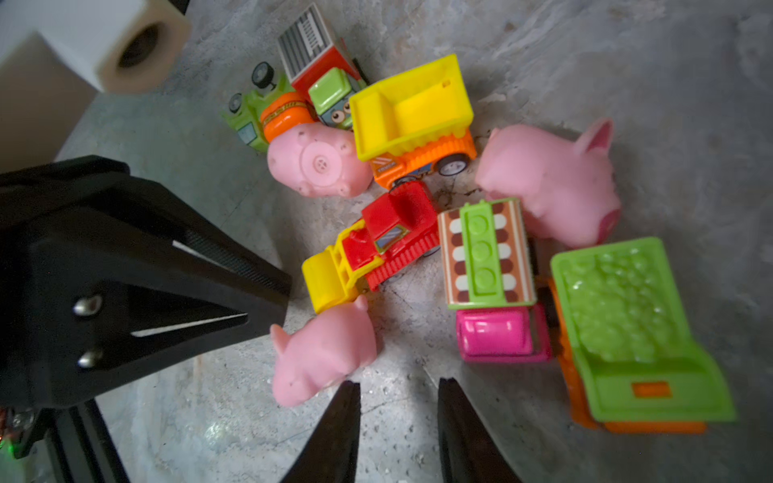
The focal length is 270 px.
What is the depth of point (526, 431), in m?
0.093
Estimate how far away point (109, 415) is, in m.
0.196
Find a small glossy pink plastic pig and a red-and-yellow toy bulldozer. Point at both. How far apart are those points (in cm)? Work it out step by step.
Small glossy pink plastic pig: at (321, 351), depth ≈ 10.3 cm
Red-and-yellow toy bulldozer: at (393, 228), depth ≈ 9.5 cm
Offset across the image ≈ 5.1 cm
Depth offset = 10.3 − 9.5 = 0.8 cm
Distance = √(offset across the image² + depth offset²) = √(5.1² + 0.8²) = 5.2 cm
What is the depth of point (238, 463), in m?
0.142
